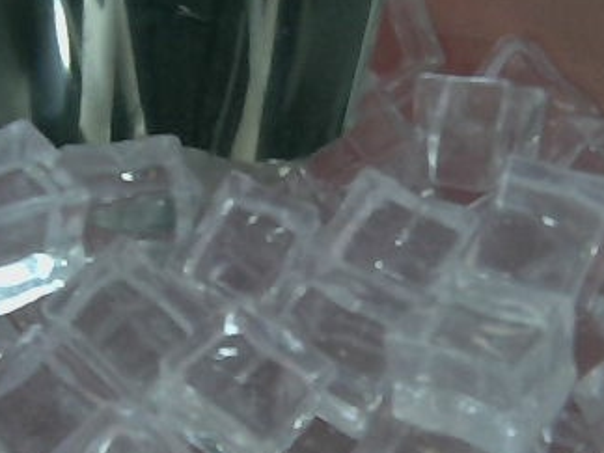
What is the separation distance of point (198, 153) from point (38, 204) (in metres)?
0.037

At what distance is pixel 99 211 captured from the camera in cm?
16.6

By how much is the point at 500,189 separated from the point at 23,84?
0.321 ft

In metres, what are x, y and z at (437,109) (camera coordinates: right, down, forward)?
(0.030, -0.026, 0.200)

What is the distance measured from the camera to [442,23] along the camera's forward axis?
218 mm

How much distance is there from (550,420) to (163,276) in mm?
75

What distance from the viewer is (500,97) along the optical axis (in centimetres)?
19.8

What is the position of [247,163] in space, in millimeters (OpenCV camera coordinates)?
(-12, -13, 187)

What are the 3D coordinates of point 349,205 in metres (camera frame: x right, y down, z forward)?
(0.009, -0.004, 0.171)

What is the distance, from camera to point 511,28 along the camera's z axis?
0.212 m

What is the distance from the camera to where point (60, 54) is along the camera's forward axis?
17.0 centimetres

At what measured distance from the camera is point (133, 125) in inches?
6.98

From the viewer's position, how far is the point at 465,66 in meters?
0.217

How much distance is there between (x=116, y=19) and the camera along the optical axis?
16.7cm

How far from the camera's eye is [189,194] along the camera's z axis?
6.63 inches
